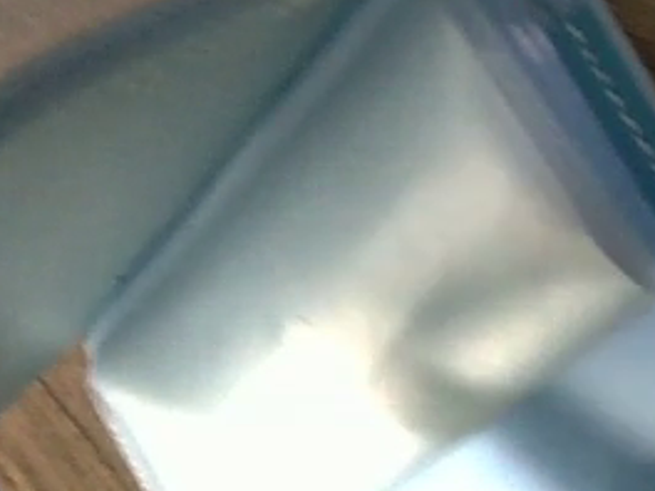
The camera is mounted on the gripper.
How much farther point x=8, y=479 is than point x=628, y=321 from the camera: 14 cm.
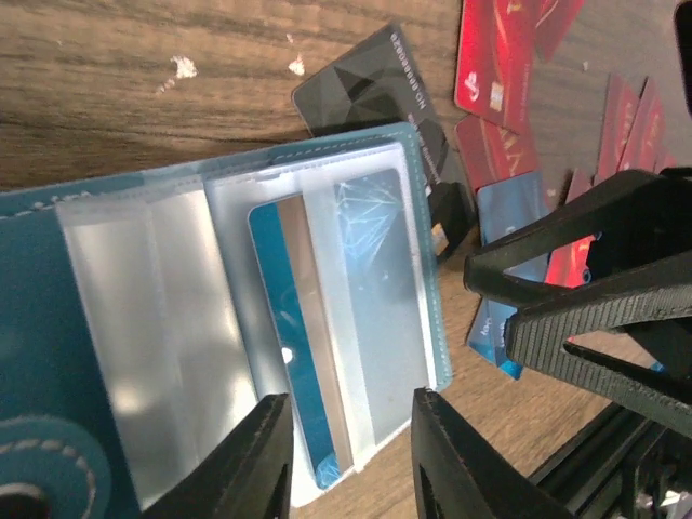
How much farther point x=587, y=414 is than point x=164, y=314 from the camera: 20 cm.
